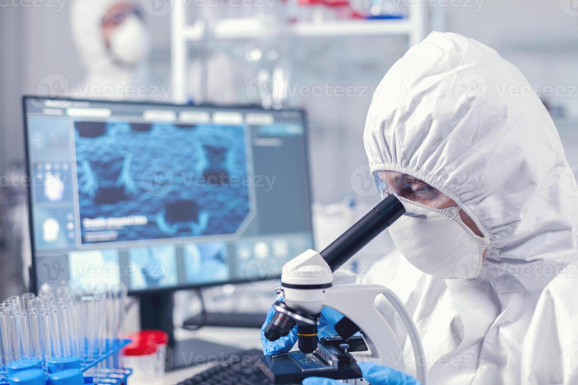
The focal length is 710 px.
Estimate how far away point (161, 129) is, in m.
1.24
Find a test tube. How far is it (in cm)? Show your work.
Pixel: (87, 325)
Opposite edges: (87, 295), (88, 356)
Size in pixels = √((88 - 87)² + (356 - 295)²) = 61 px
True size ≈ 8.4 cm
Distance from the camera = focal length · true size / size in pixels = 710 · 8.4 / 61 = 97.8 cm
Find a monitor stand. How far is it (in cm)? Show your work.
Pixel: (175, 349)
Opposite edges: (138, 296), (215, 361)
Size in pixels = √((215 - 138)² + (361 - 296)²) = 101 px
True size ≈ 17.7 cm
Distance from the camera = focal length · true size / size in pixels = 710 · 17.7 / 101 = 124.4 cm
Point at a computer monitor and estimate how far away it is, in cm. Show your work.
Pixel: (164, 193)
Opposite edges: (30, 191), (310, 195)
Size in pixels = √((310 - 30)² + (195 - 191)²) = 280 px
True size ≈ 48.4 cm
Distance from the camera = focal length · true size / size in pixels = 710 · 48.4 / 280 = 122.7 cm
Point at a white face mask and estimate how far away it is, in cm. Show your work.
Pixel: (439, 242)
Opposite edges: (397, 220), (480, 264)
Size in pixels = √((480 - 397)² + (264 - 220)²) = 94 px
True size ≈ 12.9 cm
Distance from the camera = focal length · true size / size in pixels = 710 · 12.9 / 94 = 97.4 cm
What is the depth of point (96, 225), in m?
1.16
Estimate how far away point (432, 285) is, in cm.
109.8
